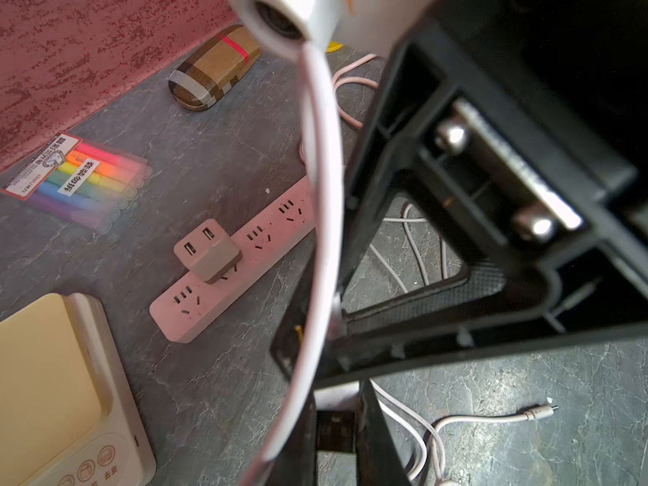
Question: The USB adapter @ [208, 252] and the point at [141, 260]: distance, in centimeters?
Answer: ~13.0 centimeters

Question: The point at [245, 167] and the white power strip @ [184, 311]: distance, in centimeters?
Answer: ~18.0 centimeters

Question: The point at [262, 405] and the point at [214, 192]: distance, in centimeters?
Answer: ~22.8 centimeters

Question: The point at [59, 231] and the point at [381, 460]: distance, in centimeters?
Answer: ~41.3 centimeters

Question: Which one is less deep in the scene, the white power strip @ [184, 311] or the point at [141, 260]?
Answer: the white power strip @ [184, 311]

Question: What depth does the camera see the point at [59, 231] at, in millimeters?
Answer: ~324 millimeters

